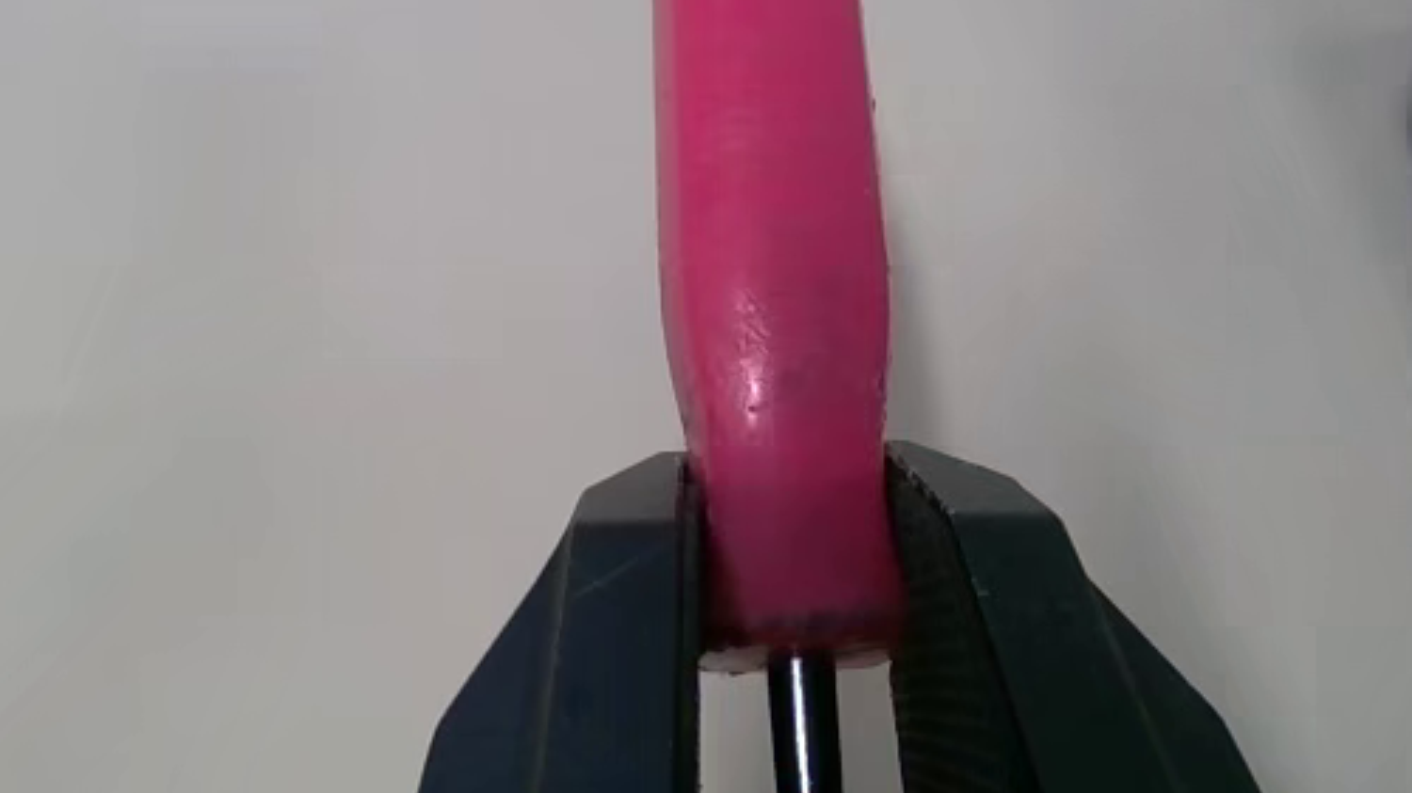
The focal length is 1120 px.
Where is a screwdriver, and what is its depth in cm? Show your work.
Pixel: (775, 280)
Opposite edges: (687, 442), (882, 434)
Span in pixels = √((882 − 687)² + (442 − 434)²) = 195 px
Actual span ≈ 1.6 cm
Distance from the camera = focal length × actual span ÷ span in pixels = 1120 × 1.6 ÷ 195 = 9.2 cm
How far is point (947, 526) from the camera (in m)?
0.08
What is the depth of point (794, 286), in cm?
9.3
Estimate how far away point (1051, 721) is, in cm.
6.2
